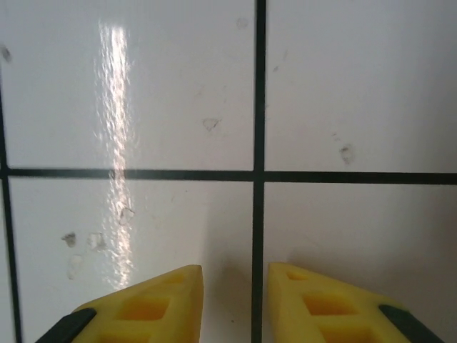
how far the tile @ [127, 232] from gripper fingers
~0.045 m.
